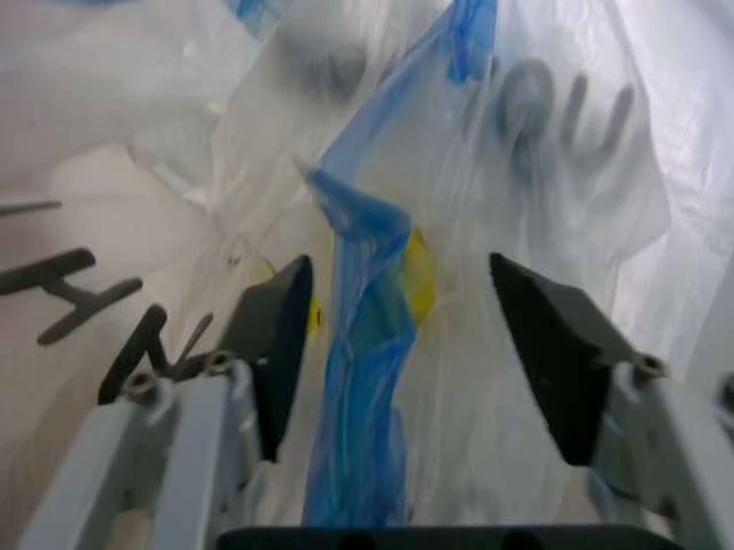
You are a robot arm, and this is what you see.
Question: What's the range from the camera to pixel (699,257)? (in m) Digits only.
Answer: 0.151

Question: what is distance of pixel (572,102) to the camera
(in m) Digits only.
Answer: 0.169

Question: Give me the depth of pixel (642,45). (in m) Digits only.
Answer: 0.154

